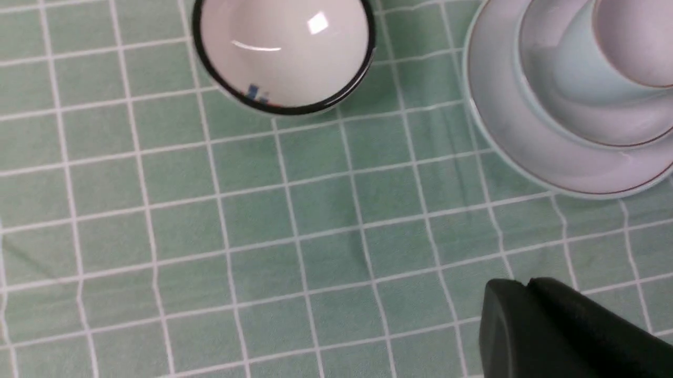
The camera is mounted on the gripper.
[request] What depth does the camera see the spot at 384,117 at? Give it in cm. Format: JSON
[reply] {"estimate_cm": 34.9}
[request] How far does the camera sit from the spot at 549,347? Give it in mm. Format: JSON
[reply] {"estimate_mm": 91}
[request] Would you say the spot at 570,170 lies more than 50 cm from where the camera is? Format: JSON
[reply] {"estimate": false}
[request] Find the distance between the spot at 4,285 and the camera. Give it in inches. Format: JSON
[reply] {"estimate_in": 12.2}
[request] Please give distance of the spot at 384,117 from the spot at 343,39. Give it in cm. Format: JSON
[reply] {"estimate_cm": 6.6}
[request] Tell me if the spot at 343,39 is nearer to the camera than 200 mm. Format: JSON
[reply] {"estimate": false}
